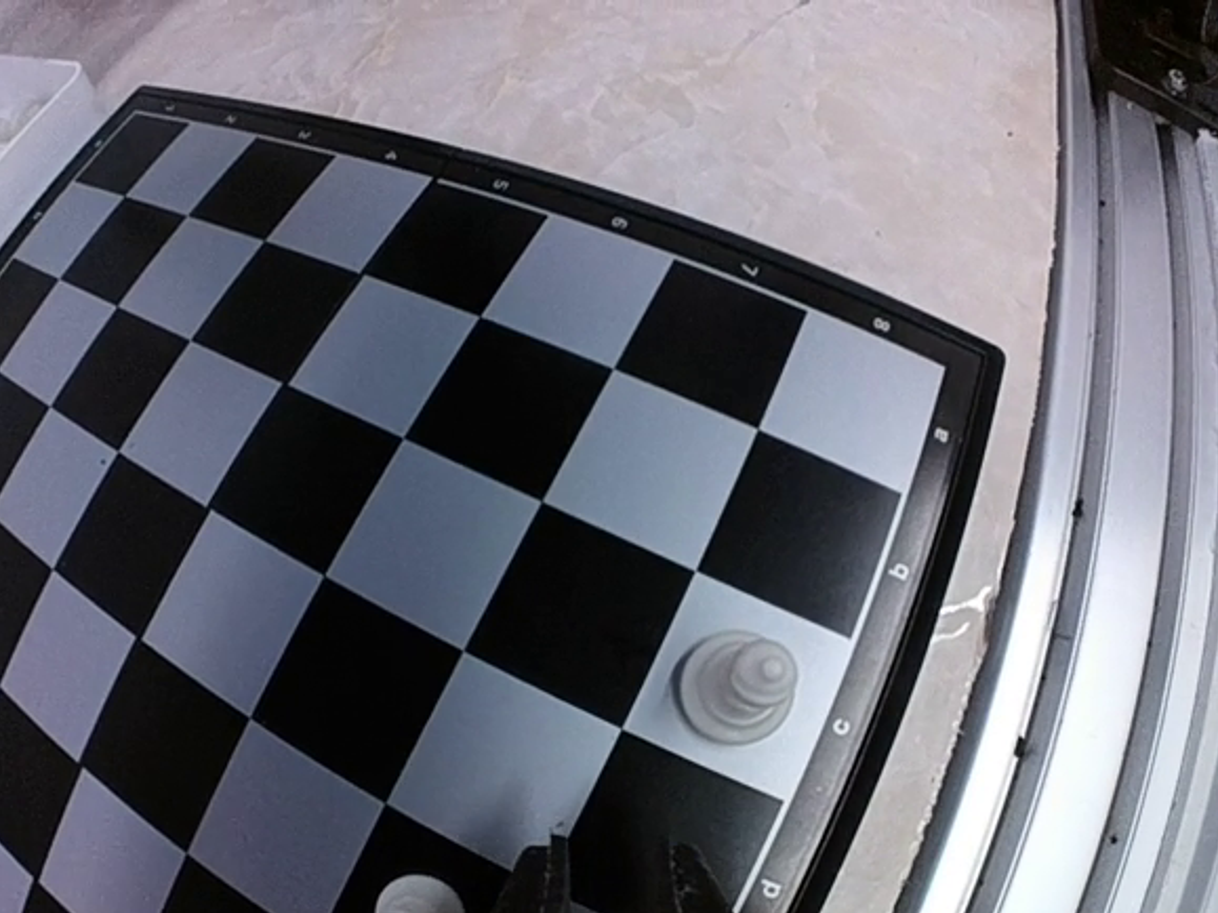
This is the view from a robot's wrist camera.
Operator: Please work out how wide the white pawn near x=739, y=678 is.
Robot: ~1.9 cm
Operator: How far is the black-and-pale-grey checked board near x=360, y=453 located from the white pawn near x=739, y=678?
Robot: ~8.5 cm
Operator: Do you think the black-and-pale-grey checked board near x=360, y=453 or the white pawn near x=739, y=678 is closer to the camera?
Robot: the white pawn
